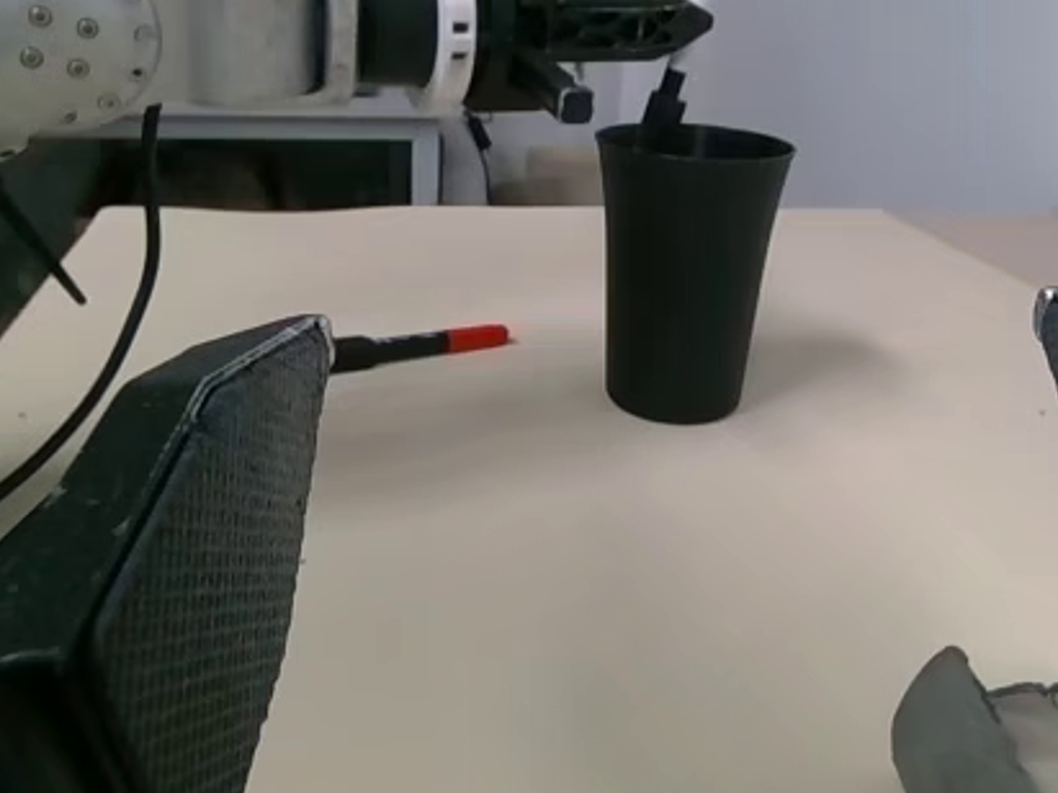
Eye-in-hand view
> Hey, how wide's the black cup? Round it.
I'd put it at 6 centimeters.
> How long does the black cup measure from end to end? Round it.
Maybe 13 centimeters.
